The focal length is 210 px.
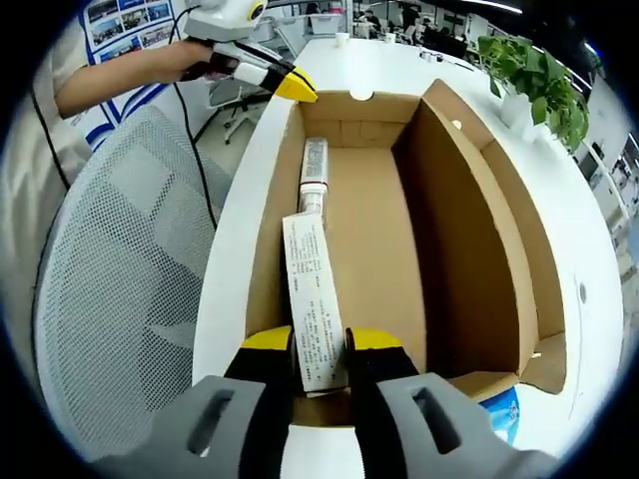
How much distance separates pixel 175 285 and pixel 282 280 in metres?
0.151

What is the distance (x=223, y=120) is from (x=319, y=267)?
2.346 metres

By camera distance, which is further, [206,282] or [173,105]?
[173,105]

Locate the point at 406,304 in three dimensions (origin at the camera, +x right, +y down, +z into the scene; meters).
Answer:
(0.077, 0.062, 0.170)

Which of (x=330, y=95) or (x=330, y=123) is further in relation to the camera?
(x=330, y=123)

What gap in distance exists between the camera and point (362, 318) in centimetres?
16.8

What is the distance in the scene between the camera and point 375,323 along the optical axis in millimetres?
165

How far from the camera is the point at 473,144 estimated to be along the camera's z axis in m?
0.238

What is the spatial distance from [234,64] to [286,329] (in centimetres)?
23.6

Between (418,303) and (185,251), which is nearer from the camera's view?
(418,303)

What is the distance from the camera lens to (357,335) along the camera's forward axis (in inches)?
3.82

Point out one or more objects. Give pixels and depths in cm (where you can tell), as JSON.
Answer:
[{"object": "grey mesh chair", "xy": [120, 270]}, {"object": "long white carton", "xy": [311, 299], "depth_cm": 12.0}, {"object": "blue packet", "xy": [503, 411]}, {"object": "silver tube", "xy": [315, 166], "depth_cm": 21.8}]

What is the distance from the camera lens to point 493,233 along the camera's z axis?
0.108 m

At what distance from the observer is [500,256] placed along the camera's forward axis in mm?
100

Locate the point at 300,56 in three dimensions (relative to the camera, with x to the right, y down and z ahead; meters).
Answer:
(-0.085, -0.742, 0.632)

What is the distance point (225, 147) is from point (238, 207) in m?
1.673

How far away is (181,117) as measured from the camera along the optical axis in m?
1.388

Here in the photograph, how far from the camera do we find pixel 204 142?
1.663 meters
